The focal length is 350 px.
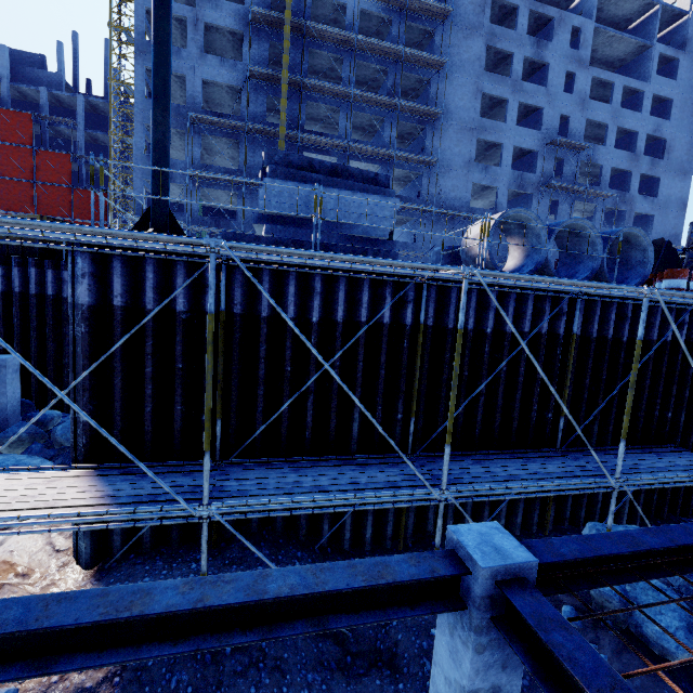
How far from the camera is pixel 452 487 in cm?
628

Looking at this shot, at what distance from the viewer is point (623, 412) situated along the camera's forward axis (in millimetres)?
9227

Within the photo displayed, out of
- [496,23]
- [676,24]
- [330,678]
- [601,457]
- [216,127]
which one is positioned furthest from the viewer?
[676,24]

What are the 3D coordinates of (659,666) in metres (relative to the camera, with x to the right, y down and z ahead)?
(2.32, 2.36, 2.56)

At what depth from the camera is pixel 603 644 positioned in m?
6.02

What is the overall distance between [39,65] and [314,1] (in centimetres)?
4733

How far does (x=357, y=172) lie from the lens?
35.8ft

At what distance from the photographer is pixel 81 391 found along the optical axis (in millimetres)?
6113

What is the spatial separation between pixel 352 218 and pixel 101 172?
6.08 metres

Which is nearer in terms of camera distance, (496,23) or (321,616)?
(321,616)

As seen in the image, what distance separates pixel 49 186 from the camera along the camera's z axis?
142 ft

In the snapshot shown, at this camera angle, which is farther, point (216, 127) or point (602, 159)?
point (602, 159)

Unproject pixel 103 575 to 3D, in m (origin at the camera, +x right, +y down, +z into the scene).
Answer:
(-4.43, 4.17, 6.31)

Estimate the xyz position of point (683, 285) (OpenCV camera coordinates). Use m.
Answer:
(10.06, -1.82, 10.34)

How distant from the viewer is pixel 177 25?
27359 mm

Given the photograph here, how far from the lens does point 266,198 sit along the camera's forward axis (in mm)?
9539

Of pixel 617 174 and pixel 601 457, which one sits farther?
pixel 617 174

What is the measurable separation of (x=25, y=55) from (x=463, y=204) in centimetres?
6487

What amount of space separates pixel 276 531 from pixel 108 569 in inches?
121

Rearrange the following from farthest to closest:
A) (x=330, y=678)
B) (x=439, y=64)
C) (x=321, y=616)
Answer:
(x=439, y=64) > (x=330, y=678) > (x=321, y=616)

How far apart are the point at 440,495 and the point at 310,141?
2975 cm

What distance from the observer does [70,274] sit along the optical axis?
19.9ft

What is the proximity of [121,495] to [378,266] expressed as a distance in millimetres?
5369
